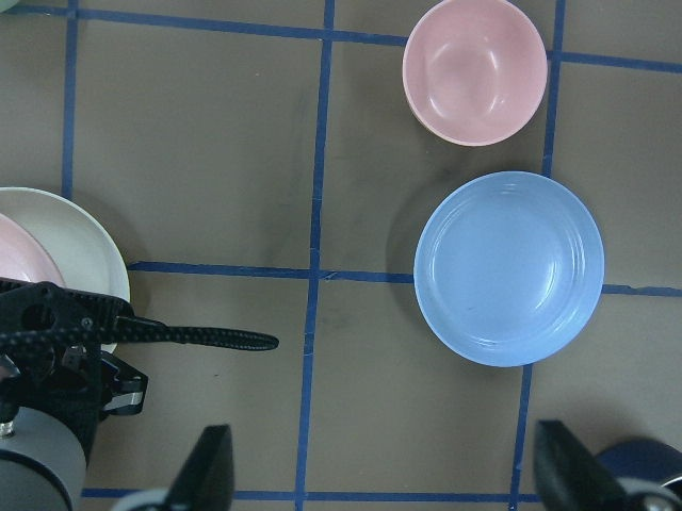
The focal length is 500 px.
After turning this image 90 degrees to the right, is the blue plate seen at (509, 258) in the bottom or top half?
bottom
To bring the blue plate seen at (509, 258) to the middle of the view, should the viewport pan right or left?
right
